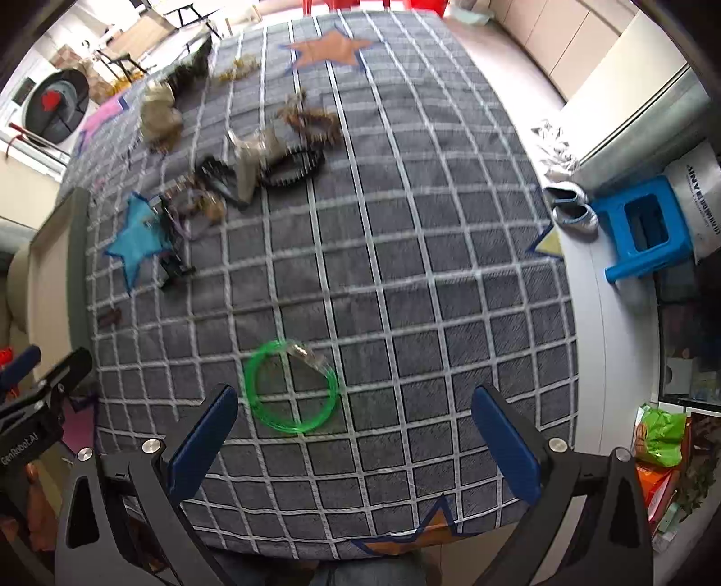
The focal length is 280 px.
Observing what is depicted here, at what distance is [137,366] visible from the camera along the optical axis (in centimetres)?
22.5

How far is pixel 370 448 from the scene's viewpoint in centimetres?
21.1

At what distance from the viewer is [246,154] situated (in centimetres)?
21.5

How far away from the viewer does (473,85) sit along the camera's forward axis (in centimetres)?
23.9

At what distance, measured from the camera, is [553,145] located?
220 mm

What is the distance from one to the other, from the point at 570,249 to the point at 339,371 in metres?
0.259

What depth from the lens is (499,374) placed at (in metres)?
0.211

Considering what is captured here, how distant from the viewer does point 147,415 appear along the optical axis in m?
0.220

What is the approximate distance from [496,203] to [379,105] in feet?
0.522

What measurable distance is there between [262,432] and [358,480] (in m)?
0.095

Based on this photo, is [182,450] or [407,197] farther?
[407,197]

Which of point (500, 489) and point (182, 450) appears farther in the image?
point (500, 489)

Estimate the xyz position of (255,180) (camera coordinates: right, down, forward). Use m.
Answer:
(-0.092, -0.119, 0.230)

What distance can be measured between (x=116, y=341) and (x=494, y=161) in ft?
1.493

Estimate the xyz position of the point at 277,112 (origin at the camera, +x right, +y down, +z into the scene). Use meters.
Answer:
(-0.083, -0.215, 0.242)

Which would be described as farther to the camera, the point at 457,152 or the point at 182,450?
the point at 457,152

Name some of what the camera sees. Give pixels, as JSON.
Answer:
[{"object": "green ring bracelet", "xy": [291, 390]}, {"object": "blue stool", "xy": [645, 230]}]

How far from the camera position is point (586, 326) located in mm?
206
